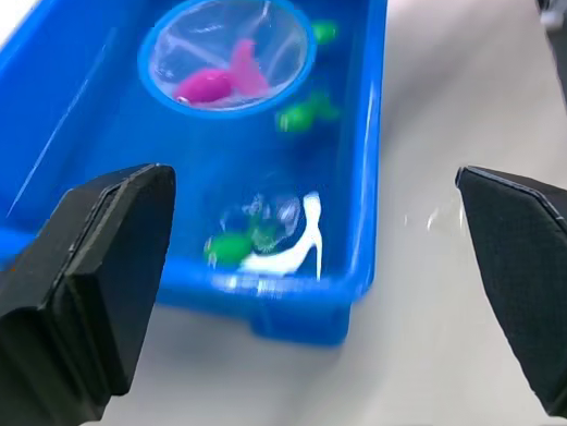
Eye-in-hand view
Which one is less deep in the scene, the surface at (123, 337) or the surface at (451, 43)?
=> Looking at the surface at (123, 337) and the surface at (451, 43), what sits nearer the lens is the surface at (123, 337).
between the surface at (7, 75) and the surface at (155, 209) which is further from camera
=> Of the surface at (7, 75) and the surface at (155, 209), the one farther from the camera is the surface at (7, 75).
What distance separates the surface at (539, 341) from the camera? No need to be exact.
=> From where the picture was taken, the surface at (539, 341) is about 7 centimetres away.
What is the distance between the camera and the surface at (162, 218)? No need to be exact.
=> The camera is separated from the surface at (162, 218) by 9 centimetres.
Tell me the distance from the camera to the surface at (535, 230). No need to be exact.
=> The z-distance from the camera to the surface at (535, 230) is 7 centimetres.
